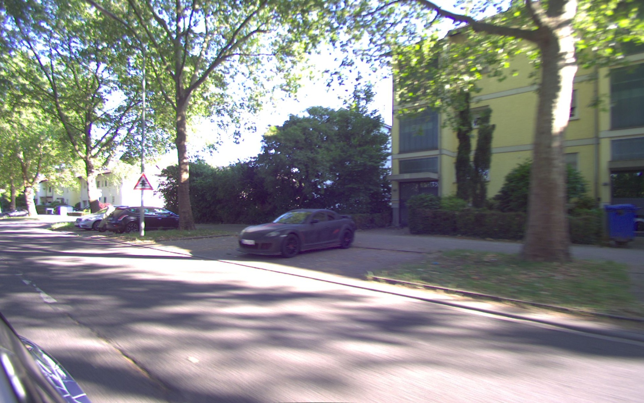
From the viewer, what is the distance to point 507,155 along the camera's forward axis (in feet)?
54.5

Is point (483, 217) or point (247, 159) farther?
point (247, 159)

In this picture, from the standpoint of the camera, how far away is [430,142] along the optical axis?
17828mm

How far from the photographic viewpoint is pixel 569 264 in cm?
664

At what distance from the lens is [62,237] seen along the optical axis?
1666cm

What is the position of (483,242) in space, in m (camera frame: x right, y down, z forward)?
(5.94, 1.45, 11.95)

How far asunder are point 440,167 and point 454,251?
9493mm

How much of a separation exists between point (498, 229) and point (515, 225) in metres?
0.55

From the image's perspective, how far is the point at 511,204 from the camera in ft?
46.3

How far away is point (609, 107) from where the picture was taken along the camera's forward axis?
9.02m

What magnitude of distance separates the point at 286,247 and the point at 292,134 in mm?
10430

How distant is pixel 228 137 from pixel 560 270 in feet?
58.0

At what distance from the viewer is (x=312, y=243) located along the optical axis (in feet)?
32.0

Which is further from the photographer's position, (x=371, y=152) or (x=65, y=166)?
(x=65, y=166)

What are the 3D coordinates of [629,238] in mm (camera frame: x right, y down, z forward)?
(9553, 1150, 10237)

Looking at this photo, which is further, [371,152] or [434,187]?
[371,152]

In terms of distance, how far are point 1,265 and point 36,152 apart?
36620mm

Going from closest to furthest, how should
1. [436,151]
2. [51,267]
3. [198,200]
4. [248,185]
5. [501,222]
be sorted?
[51,267] < [501,222] < [436,151] < [248,185] < [198,200]

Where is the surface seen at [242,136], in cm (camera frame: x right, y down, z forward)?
(-453, -374, 2031)

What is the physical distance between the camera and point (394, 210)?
19121 mm

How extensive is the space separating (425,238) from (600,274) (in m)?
7.31

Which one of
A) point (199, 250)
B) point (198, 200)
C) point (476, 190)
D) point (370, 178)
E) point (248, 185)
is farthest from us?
point (198, 200)

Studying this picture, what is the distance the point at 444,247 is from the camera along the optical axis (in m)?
10.6
